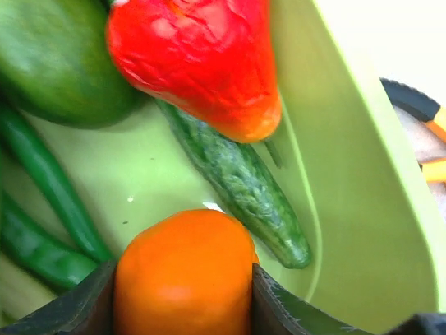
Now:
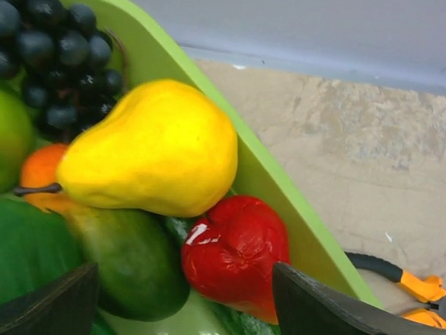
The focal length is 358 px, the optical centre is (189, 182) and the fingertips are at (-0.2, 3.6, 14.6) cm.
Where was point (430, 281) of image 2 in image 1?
out of view
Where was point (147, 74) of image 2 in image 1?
out of view
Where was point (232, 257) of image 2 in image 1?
[164, 6]
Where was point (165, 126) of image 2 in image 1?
out of view
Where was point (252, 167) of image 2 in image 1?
out of view
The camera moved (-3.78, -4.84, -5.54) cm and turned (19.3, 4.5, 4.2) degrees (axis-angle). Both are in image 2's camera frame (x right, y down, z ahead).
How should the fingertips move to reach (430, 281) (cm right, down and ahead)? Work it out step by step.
Match in image 1: out of view, so can't triangulate
Depth ≈ 26.2 cm
Right of the camera ≈ 17.9 cm
Down from the camera ≈ 7.4 cm
Offset = (right, down, depth) − fingertips = (17.9, 7.4, 26.2) − (-0.2, 3.6, 14.6) = (18.1, 3.8, 11.6) cm
Between the fingers? no
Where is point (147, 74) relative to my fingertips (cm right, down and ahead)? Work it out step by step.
Match in image 1: out of view, so can't triangulate
Depth ≈ 22.6 cm
Right of the camera = (x − centre x) × depth ÷ focal length = (147 − 189) × 22.6 ÷ 358 = -2.7 cm
Down from the camera = (y − centre y) × depth ÷ focal length = (74 − 182) × 22.6 ÷ 358 = -6.8 cm
Offset = (right, down, depth) − fingertips = (-2.7, -6.8, 22.6) − (-0.2, 3.6, 14.6) = (-2.5, -10.4, 8.0) cm
Between the fingers? no
